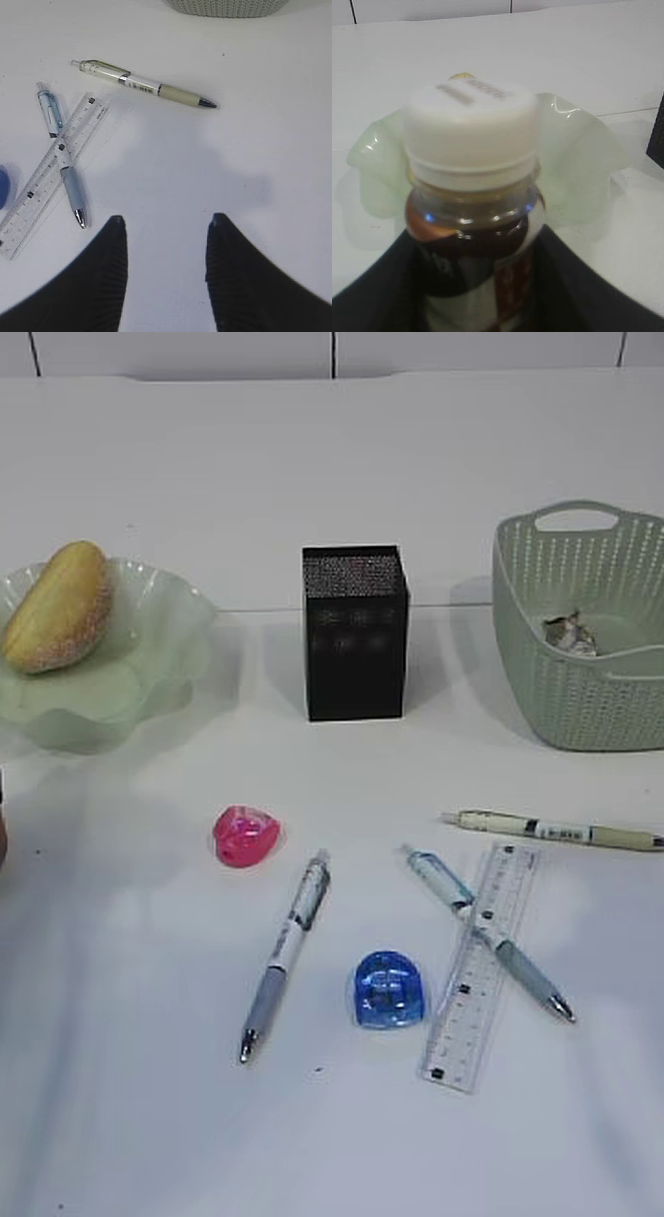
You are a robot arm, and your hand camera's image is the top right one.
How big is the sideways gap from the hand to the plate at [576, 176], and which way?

That's 8.7 cm right.

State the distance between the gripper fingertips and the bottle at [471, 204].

Distance is 3.6 cm.

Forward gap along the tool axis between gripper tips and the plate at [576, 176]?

16.9 cm from the fingertips.

